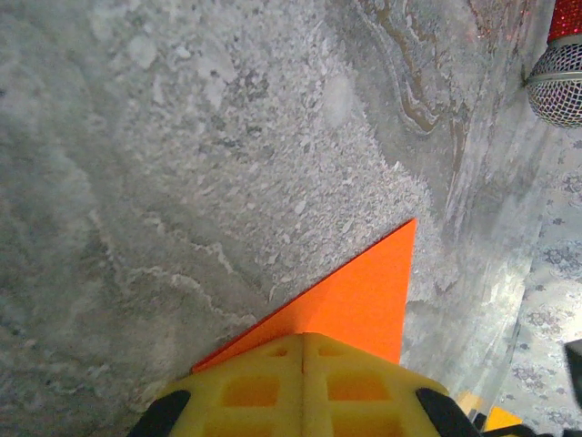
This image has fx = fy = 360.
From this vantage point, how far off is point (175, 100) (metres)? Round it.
0.05 metres

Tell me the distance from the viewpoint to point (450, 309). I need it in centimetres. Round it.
22 centimetres

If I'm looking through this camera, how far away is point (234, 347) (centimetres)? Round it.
8 centimetres

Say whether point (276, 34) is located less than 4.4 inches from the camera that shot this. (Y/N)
Y

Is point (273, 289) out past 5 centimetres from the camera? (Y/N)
Y

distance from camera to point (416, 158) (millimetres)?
127 millimetres

